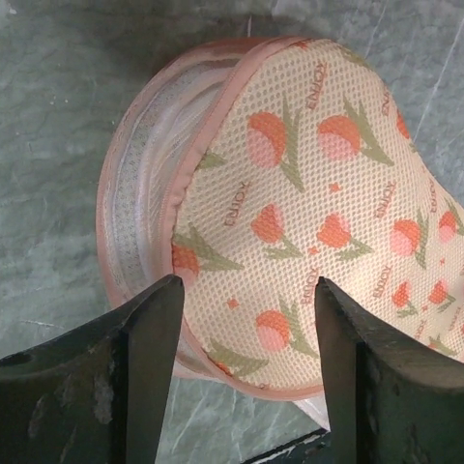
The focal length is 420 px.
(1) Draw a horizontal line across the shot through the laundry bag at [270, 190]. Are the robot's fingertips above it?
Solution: no
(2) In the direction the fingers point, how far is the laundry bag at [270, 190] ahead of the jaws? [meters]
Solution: 0.059 m
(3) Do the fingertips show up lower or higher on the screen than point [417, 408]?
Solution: higher
